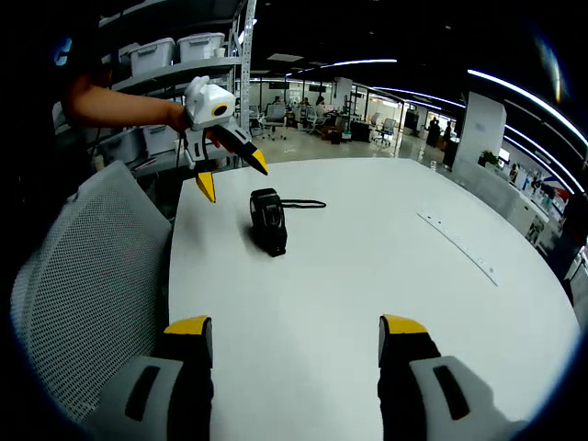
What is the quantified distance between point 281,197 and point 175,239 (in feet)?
0.859

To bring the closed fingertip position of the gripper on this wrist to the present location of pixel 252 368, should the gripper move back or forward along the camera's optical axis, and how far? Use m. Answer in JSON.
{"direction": "forward", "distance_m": 0.042}

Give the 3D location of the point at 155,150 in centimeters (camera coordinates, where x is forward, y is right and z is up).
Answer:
(96.6, -94.0, 51.1)

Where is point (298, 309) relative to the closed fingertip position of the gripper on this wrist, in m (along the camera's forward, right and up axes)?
(0.111, -0.003, -0.045)

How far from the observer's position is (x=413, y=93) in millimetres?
4243

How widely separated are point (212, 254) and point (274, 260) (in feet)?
0.348

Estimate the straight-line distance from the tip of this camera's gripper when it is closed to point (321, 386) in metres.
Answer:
0.113

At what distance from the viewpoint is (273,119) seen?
4.098m

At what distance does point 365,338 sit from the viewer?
0.202m

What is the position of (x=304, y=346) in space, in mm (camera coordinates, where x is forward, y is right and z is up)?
(194, 9, -139)

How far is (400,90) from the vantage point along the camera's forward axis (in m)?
4.435

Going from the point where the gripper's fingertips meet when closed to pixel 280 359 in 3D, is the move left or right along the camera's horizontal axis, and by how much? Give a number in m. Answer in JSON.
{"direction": "left", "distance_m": 0.022}

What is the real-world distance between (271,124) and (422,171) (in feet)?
13.221

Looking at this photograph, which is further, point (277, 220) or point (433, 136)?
point (433, 136)

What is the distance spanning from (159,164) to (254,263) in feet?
3.129

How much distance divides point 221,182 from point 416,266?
54.0cm

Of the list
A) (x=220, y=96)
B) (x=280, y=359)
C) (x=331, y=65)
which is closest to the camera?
(x=280, y=359)

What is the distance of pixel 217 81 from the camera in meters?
1.511

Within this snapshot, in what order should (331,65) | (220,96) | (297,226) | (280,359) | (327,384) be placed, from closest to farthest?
(327,384) → (280,359) → (220,96) → (297,226) → (331,65)

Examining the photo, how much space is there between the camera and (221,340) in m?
0.191

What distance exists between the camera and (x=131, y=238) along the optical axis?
0.761ft

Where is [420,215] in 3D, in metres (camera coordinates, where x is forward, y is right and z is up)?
(0.445, 0.329, 0.031)

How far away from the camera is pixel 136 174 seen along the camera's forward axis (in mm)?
790

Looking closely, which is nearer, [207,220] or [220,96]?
[220,96]

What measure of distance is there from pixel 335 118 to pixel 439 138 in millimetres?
3407

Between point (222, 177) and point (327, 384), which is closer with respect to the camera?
point (327, 384)

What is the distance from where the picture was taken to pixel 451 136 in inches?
154.31
